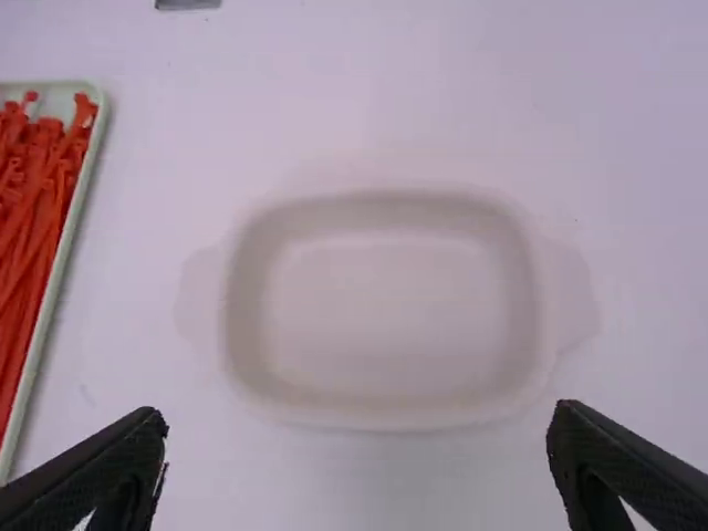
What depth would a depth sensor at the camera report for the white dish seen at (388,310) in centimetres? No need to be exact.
It's 28 cm away.

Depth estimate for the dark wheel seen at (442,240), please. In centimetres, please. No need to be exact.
I can't tell, because I don't see any dark wheel.

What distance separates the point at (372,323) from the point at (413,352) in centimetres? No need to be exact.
Straight line: 3 cm.

